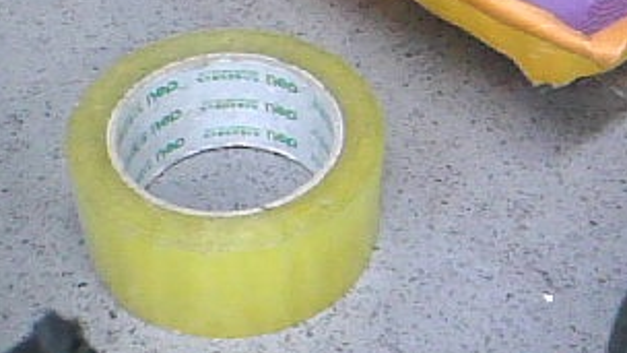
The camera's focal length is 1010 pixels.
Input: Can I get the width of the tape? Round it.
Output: 10 centimetres or so.
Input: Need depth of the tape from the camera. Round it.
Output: I'd say 33 centimetres.
